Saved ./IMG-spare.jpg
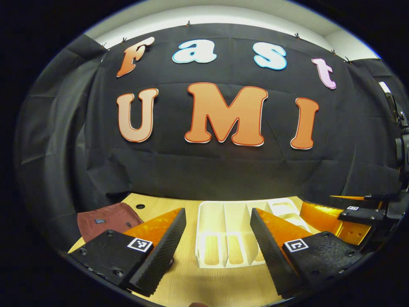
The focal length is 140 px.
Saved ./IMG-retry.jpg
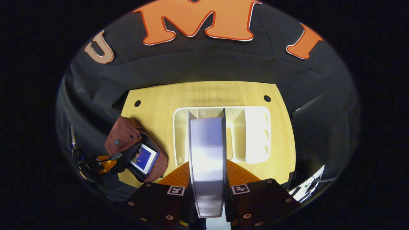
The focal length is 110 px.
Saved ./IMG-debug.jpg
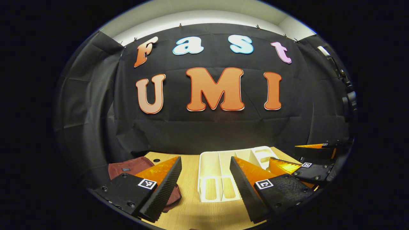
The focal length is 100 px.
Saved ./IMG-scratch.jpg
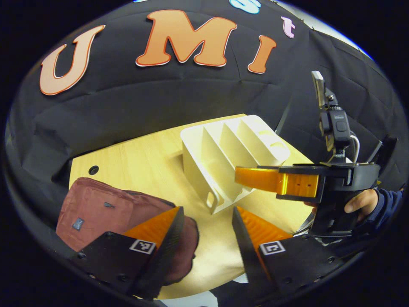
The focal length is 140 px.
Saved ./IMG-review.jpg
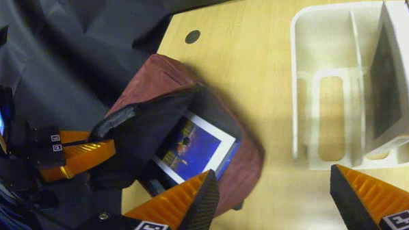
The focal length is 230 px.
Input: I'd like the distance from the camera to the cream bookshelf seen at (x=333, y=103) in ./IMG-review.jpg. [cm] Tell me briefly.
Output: Approximately 36.5 cm.
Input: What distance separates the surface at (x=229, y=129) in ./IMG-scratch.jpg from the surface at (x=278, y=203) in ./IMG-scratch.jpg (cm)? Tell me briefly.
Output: Close to 17.1 cm.
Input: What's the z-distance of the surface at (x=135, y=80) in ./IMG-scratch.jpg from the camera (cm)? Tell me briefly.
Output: 17.0 cm.
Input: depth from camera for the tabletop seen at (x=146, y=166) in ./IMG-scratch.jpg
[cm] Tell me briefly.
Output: Looks like 24.2 cm.
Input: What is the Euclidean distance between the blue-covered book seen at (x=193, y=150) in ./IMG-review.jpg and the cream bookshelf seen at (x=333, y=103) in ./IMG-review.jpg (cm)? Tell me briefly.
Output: I get 29.5 cm.
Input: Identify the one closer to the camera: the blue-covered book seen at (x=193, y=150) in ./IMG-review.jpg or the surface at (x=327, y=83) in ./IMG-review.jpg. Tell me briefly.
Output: Should be the surface at (x=327, y=83) in ./IMG-review.jpg.
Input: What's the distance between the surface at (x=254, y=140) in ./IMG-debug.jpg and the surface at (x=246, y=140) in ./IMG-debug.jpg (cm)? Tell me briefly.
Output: Somewhere around 2.9 cm.
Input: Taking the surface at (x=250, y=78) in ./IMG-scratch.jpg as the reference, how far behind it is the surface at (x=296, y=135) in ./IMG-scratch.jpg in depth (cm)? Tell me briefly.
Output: 14.5 cm more distance.
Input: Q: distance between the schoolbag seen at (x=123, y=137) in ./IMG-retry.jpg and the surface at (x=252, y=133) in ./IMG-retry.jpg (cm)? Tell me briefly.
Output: Straight line: 63.3 cm.
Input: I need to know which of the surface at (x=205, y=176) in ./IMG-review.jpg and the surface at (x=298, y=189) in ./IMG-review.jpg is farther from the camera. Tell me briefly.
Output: The surface at (x=298, y=189) in ./IMG-review.jpg is further away.
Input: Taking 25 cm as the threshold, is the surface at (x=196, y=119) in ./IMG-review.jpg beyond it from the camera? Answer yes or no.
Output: Yes.
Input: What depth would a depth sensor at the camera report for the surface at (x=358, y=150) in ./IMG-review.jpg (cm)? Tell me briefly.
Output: Close to 31.9 cm.
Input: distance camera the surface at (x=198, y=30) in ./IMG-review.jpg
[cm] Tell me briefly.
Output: 63.6 cm, roughly.
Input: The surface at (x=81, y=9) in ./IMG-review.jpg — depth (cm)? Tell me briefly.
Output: Maybe 62.8 cm.
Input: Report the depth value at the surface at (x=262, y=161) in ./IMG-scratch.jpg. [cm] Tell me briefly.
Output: Estimated at 18.1 cm.
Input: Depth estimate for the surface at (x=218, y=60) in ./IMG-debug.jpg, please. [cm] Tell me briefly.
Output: 26.2 cm from the camera.
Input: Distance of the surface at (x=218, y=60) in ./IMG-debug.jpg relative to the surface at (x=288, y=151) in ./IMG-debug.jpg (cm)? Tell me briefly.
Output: Approximately 45.7 cm.
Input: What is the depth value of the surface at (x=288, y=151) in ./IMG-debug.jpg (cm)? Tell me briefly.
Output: 28.6 cm, roughly.
